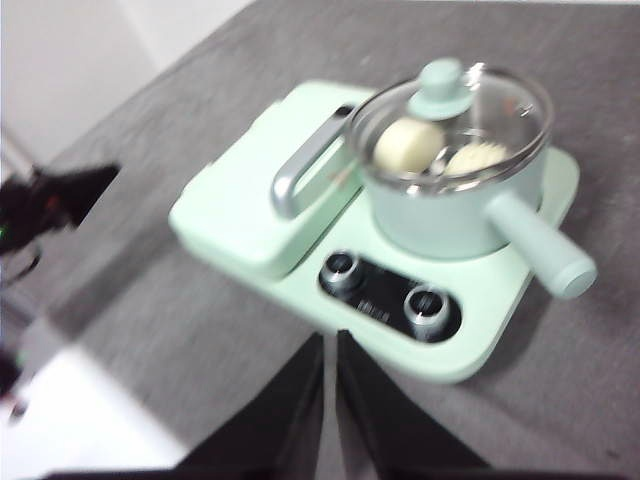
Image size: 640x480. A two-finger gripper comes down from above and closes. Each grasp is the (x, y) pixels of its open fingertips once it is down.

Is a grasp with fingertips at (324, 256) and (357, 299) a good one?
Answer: Yes

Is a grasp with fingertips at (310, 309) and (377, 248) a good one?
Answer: No

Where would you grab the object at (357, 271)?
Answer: [[320, 249], [367, 306]]

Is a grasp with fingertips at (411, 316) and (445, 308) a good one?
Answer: No

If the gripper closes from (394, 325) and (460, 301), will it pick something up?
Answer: Yes

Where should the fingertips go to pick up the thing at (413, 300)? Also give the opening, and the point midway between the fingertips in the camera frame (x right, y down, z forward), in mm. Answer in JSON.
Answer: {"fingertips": [[393, 317], [464, 307]], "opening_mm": 55, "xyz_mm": [79, 58, 354]}

